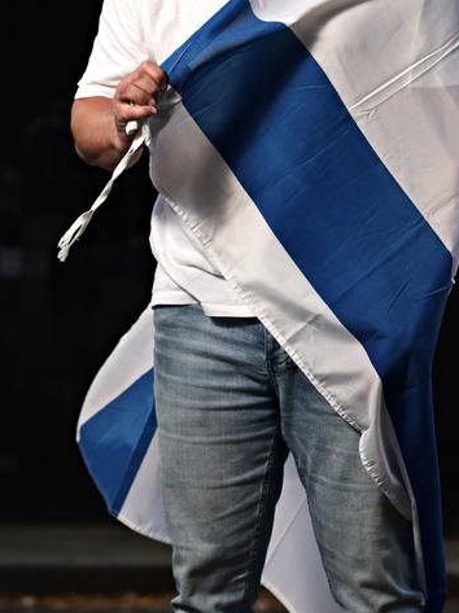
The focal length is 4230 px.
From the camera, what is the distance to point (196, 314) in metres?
7.23

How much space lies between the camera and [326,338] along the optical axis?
279 inches

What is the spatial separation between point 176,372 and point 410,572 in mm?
525

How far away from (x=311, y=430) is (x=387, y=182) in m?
0.44

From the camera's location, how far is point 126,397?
311 inches

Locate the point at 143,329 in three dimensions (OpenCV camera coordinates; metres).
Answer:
(-0.16, 0.04, 7.90)

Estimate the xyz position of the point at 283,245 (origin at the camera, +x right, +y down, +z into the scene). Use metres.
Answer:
(0.09, -0.10, 7.16)

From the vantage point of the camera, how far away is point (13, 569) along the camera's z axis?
49.5ft

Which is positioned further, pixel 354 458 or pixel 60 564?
pixel 60 564

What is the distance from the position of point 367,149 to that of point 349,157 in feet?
0.12

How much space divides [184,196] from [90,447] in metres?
0.89

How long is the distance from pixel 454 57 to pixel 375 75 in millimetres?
140

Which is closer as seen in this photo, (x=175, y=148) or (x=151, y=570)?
(x=175, y=148)

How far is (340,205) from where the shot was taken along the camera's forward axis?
7213 millimetres

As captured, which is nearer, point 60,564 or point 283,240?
point 283,240

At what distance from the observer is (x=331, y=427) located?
279 inches

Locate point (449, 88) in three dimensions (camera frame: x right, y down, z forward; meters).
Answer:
(0.37, -0.37, 7.17)

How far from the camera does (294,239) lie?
7.19 m

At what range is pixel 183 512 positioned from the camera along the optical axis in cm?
725

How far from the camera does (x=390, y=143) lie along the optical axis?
7.14 meters

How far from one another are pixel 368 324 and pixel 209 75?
1.64 ft
